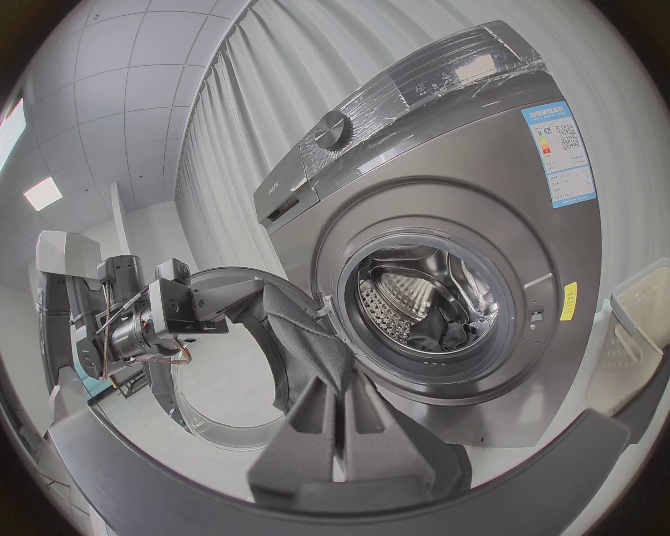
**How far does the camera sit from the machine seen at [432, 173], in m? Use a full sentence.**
From the lens, the machine seen at [432, 173] is about 0.185 m away.

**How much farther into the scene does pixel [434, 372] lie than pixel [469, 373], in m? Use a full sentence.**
Pixel [434, 372] is farther from the camera than pixel [469, 373] by 0.073 m.

